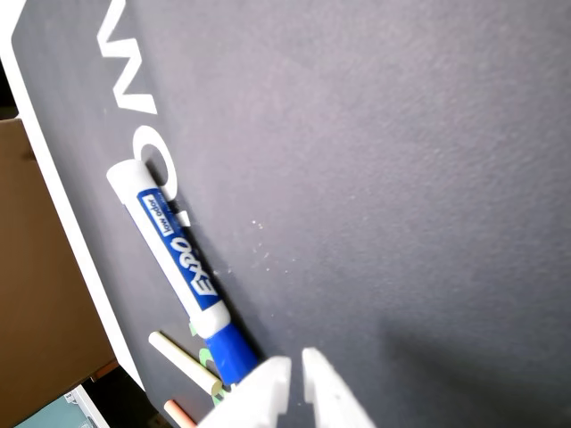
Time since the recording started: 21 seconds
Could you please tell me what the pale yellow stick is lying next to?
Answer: It is lying next to the capped end of the blue and white marker.
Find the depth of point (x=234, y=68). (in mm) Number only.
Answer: 96
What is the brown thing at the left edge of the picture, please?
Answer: It is a plain brown panel that looks like cardboard.
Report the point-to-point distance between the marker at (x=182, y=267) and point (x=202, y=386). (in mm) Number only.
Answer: 98
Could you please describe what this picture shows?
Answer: A blue and white Expo marker and a couple of chalk-like sticks lie on a dark grey surface with white lettering, with white gripper tips at the bottom edge.
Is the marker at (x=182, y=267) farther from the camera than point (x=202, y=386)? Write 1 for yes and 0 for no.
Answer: 0
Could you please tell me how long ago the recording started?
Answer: 21 seconds ago
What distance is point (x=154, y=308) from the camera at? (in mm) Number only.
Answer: 232
